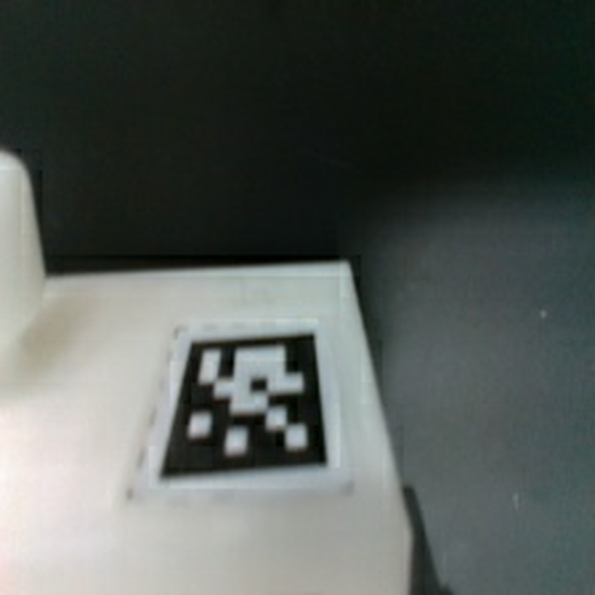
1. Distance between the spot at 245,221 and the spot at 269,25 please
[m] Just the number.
0.02
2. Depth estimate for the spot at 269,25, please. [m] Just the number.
0.07
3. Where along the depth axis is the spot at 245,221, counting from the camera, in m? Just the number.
0.08
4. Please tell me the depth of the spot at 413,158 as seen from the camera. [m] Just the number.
0.08
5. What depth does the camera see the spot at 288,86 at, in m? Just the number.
0.08
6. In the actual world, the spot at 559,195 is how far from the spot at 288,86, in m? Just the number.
0.06
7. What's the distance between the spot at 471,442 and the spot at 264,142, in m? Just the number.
0.06
